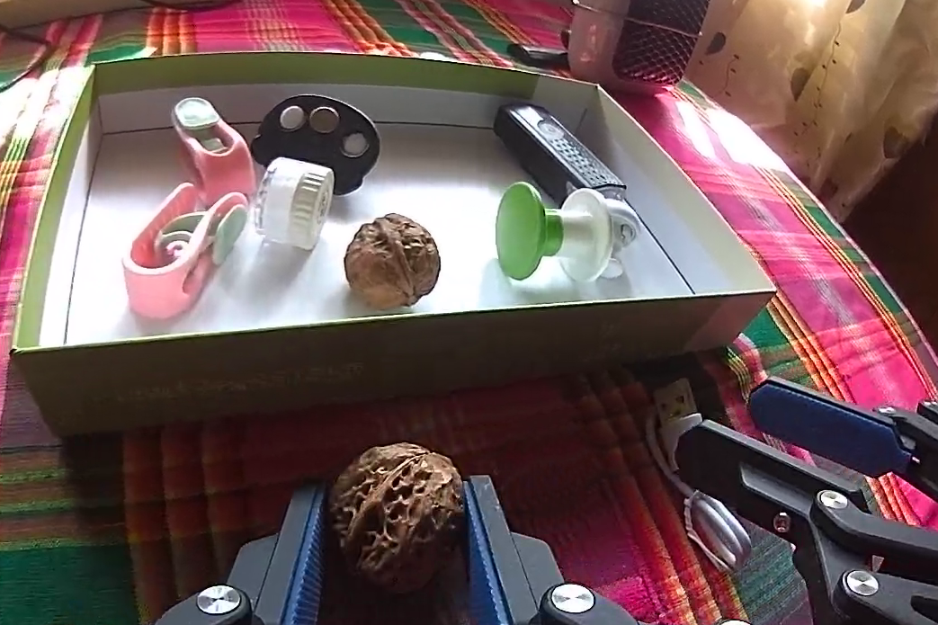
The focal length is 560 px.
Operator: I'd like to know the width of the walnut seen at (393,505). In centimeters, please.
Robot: Maybe 2.8cm.
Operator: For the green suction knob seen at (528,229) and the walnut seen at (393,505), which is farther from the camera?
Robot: The green suction knob, by depth.
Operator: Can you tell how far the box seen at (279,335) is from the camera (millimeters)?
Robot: The box seen at (279,335) sits about 115mm away.
